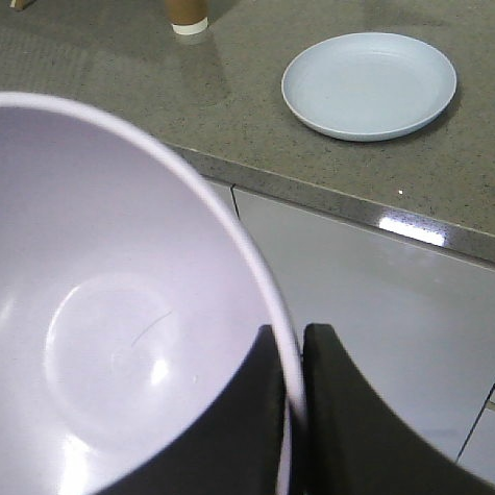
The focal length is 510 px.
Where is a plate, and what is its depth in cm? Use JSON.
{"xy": [356, 85], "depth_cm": 69.4}
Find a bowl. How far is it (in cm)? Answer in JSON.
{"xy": [121, 296], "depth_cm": 16.1}
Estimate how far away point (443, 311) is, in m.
0.665
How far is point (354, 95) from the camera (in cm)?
68.2
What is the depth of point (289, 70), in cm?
69.0
